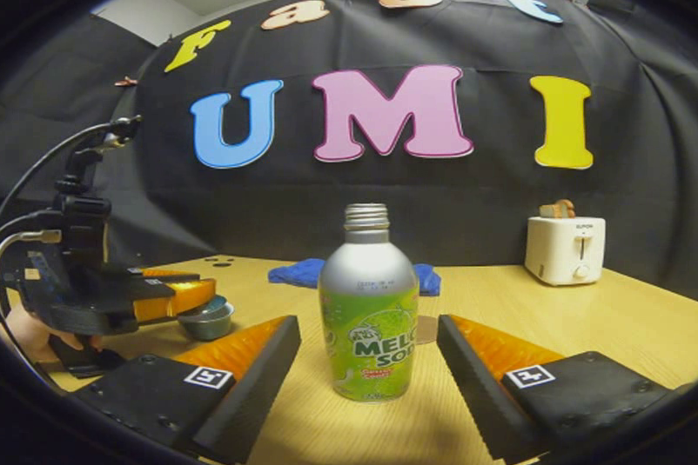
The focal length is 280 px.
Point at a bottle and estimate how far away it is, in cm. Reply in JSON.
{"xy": [369, 278], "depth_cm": 16.5}
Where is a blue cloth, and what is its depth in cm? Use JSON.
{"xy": [299, 274], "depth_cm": 57.5}
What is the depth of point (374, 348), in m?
0.166
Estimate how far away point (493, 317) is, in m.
0.354
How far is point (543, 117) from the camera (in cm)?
53.4
